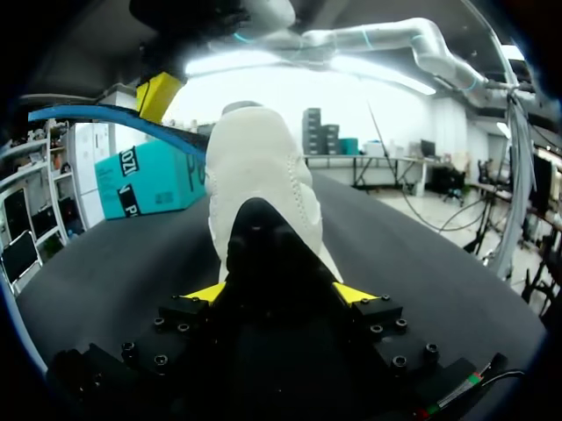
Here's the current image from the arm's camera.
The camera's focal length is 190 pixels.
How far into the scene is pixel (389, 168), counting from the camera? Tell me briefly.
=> Maybe 3354 mm.
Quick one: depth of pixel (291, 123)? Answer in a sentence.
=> I'd estimate 2871 mm.
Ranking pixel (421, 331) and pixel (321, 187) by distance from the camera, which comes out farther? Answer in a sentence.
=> Pixel (321, 187) sits farther back.
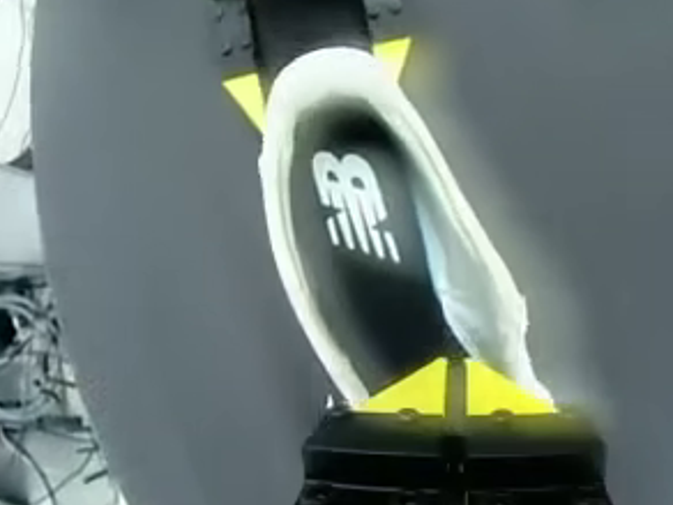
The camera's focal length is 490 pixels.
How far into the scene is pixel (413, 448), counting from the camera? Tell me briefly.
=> Maybe 81 mm.
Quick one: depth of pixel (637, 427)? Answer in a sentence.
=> I'd estimate 247 mm.
